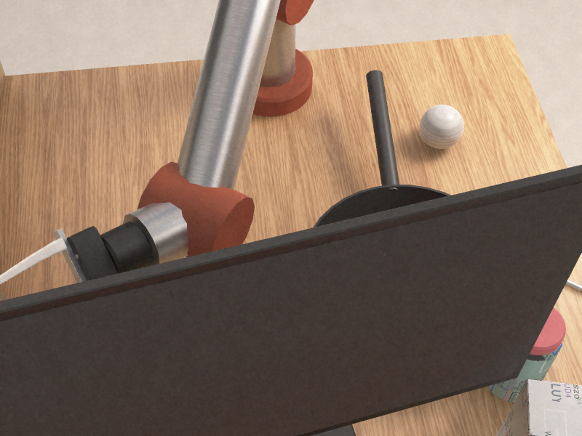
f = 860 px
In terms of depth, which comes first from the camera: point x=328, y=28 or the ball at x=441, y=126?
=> The ball at x=441, y=126.
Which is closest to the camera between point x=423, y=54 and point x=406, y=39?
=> Point x=423, y=54.
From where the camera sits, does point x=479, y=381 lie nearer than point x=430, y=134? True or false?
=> True.
